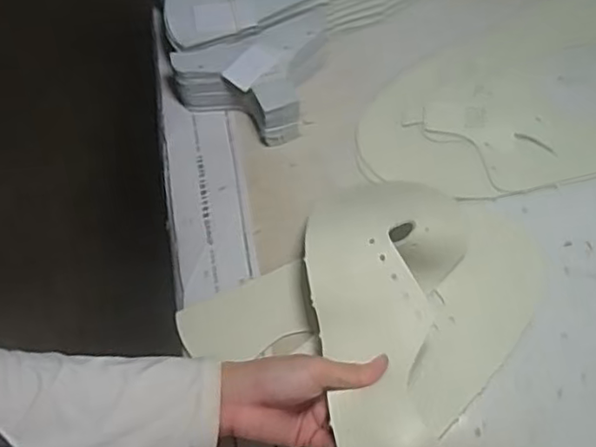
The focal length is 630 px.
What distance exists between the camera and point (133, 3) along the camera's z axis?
1935 mm

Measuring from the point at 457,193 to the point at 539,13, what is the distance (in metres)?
0.222

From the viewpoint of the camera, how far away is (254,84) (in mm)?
555

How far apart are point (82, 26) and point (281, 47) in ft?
5.346

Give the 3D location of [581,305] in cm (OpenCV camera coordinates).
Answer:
(23.4, 6.8, 49.5)

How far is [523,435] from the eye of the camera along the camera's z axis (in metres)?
0.453

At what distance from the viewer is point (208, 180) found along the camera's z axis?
0.584 m

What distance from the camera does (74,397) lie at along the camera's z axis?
0.408 m

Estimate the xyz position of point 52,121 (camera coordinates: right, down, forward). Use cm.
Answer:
(-76.1, -31.2, 211.8)

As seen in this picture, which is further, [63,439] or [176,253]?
[176,253]

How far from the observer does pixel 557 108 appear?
0.574m

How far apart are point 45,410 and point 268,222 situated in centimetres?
23.0

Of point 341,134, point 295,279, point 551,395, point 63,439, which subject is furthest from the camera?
point 341,134

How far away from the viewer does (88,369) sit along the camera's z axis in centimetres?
42.1

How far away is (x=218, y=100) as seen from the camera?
59.2cm

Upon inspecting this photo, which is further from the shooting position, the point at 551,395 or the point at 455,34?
the point at 455,34

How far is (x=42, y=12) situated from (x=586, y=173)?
192.0 centimetres

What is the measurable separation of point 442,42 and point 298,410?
37.8 centimetres

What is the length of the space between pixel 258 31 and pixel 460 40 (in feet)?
0.635

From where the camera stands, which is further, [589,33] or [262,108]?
[589,33]

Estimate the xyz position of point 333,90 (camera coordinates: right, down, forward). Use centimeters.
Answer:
(3.5, -12.3, 60.2)

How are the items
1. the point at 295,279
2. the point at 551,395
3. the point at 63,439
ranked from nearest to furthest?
the point at 63,439, the point at 551,395, the point at 295,279

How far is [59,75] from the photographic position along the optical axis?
2101 millimetres
